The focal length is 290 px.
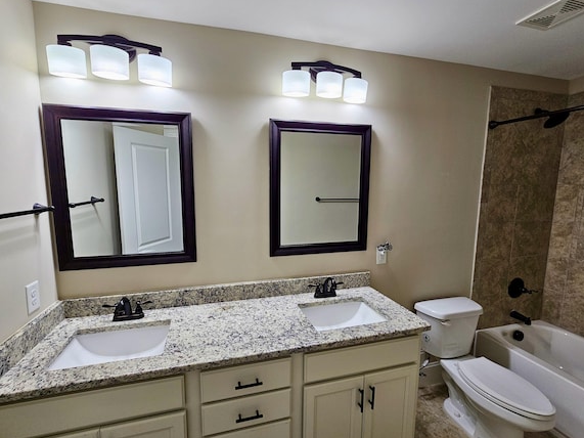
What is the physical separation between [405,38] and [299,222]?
1.17m

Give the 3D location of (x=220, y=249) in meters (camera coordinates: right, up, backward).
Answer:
(-0.41, -0.17, -1.60)

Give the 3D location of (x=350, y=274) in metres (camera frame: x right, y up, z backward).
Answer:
(0.37, -0.36, -1.86)

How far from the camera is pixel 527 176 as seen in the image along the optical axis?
7.41 feet

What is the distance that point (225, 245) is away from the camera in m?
1.61

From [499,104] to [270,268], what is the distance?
1.97 metres

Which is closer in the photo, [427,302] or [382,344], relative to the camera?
[382,344]

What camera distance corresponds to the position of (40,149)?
4.10ft

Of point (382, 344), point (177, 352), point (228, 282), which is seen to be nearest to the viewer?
point (177, 352)

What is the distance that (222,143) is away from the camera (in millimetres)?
1531

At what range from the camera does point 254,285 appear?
166 cm

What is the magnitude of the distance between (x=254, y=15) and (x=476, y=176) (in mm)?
1797

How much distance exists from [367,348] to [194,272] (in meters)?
0.96

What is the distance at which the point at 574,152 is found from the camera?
2.27 meters

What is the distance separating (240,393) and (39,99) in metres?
1.56

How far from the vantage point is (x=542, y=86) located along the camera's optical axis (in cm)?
222

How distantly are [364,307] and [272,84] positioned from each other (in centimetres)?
137

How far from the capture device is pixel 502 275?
230 centimetres

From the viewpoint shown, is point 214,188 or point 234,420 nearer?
point 234,420

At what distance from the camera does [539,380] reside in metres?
1.90

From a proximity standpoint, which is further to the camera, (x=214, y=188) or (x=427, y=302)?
(x=427, y=302)

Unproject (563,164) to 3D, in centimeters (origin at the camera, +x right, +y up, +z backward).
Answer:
(209, 42, -233)

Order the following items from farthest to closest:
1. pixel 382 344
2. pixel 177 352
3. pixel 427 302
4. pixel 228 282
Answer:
pixel 427 302, pixel 228 282, pixel 382 344, pixel 177 352
